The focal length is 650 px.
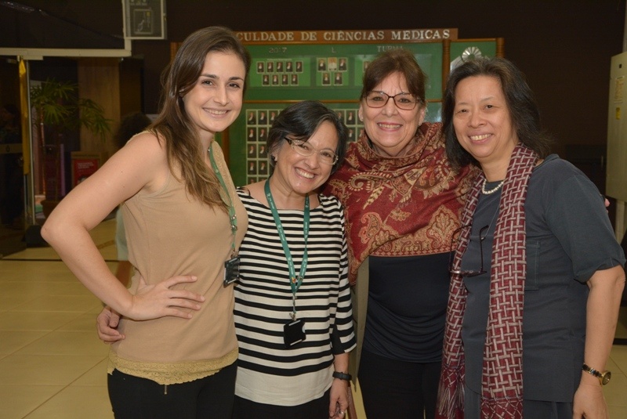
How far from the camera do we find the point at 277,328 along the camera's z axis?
7.38ft

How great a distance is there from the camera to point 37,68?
13.2 m

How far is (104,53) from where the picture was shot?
8.71 metres

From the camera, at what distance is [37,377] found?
4684 mm

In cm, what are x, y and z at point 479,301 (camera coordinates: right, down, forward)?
(55, 30, 215)

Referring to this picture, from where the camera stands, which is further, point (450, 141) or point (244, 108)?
point (244, 108)

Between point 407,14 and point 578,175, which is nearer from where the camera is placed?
point 578,175

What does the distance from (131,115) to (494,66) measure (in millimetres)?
2631

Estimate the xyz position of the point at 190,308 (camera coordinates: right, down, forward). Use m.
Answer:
(-0.36, 0.29, 1.91)

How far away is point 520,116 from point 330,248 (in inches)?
31.7

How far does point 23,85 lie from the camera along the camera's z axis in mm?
9438

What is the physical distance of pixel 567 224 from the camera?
6.26 feet

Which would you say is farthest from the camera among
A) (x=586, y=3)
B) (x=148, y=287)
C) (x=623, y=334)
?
(x=586, y=3)

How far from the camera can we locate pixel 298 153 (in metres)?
2.41

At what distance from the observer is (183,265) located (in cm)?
188

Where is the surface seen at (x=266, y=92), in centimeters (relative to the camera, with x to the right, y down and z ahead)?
(-49, -121, 671)

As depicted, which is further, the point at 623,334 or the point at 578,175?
the point at 623,334

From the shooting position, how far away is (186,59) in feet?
6.42

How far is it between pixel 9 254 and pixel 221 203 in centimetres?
848

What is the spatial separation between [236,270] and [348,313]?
660mm

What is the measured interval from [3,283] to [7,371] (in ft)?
10.1

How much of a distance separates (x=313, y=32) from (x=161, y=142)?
5.12 meters

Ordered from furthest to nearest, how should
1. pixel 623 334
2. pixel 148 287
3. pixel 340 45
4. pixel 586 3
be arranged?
pixel 586 3 > pixel 340 45 > pixel 623 334 > pixel 148 287
